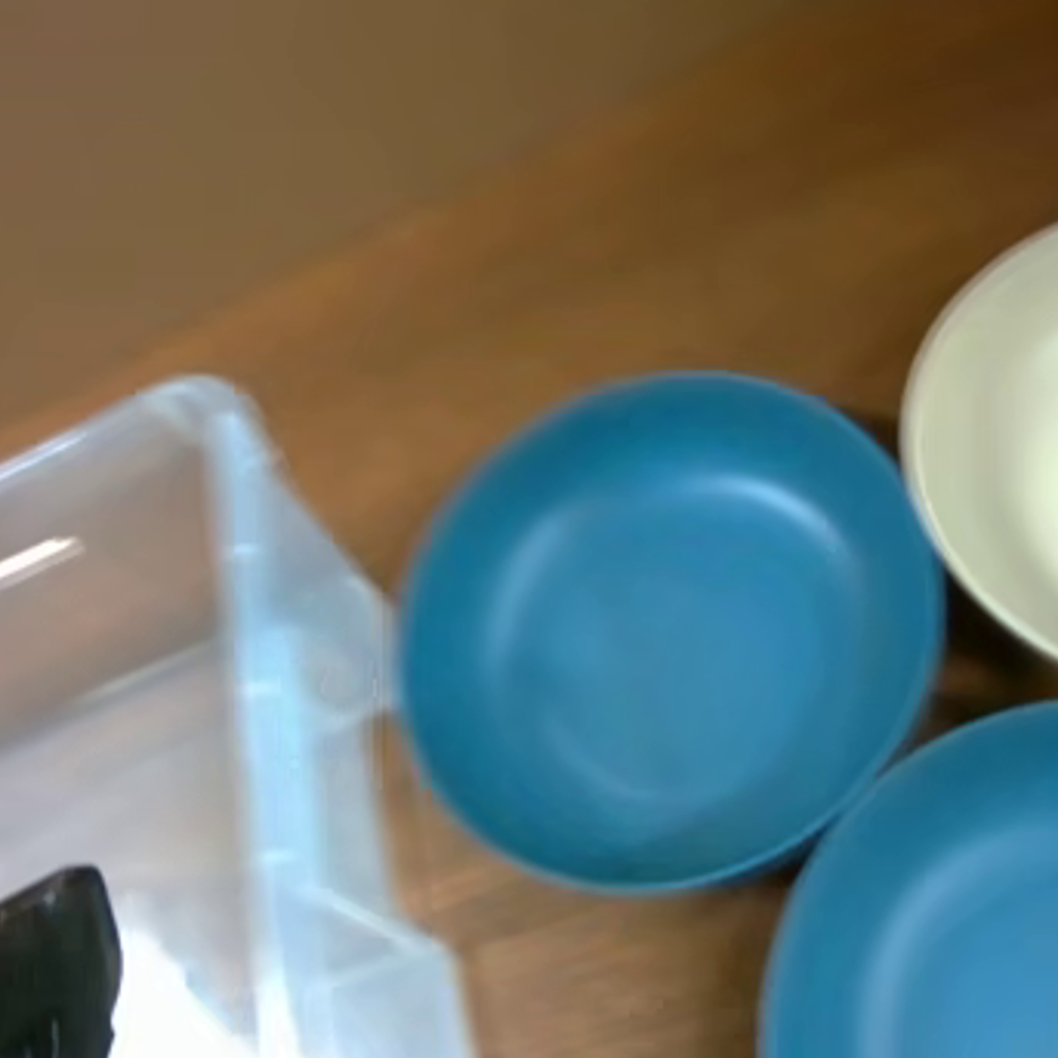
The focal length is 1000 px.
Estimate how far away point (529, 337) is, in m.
0.498
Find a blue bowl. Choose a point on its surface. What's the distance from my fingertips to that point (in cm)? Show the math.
Where the fingertips would meet: at (618, 919), depth ≈ 9.5 cm
Blue bowl: at (673, 599), depth ≈ 40.7 cm
Forward = object depth - fingertip depth = 40.7 - 9.5 = 31.2 cm
Right of the fingertips ≈ 2.2 cm
Down from the fingertips ≈ -1.5 cm
Total distance = √(forward² + right² + down²) = √(31.2² + 2.2² + (-1.5)²) = 31.3 cm
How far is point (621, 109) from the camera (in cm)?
55.5
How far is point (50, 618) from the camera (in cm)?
42.1
